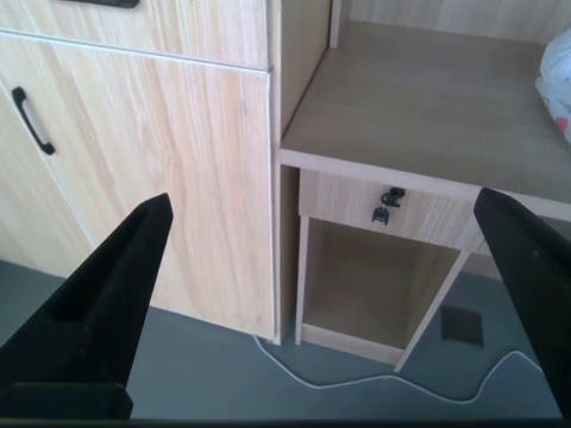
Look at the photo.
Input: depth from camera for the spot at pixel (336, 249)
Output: 1.128 m
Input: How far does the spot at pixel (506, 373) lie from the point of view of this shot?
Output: 1.018 m
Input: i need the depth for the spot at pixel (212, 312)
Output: 0.988 m
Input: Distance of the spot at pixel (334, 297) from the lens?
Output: 1.037 m
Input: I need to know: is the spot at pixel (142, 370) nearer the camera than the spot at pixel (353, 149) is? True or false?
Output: false
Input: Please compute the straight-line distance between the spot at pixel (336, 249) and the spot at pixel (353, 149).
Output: 0.603 m
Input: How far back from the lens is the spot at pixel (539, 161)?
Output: 0.550 m
